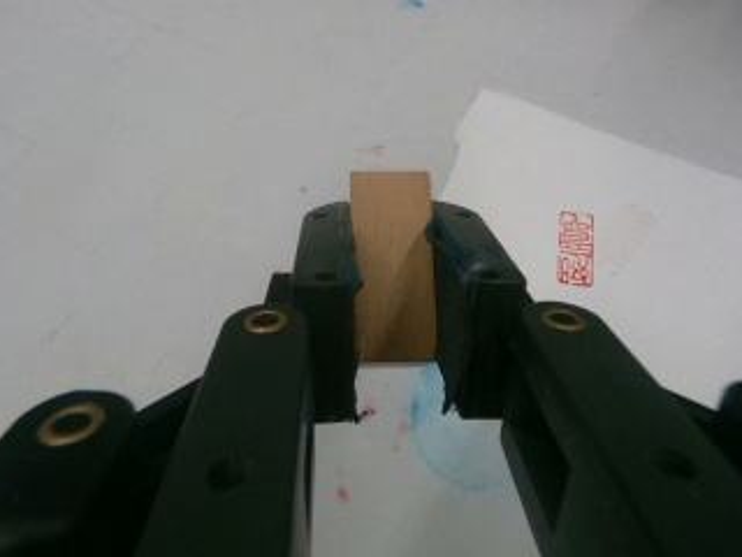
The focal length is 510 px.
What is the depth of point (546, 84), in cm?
23.2
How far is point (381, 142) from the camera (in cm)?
22.7
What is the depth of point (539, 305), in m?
0.082
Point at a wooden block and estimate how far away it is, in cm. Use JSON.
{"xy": [390, 193], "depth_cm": 10.3}
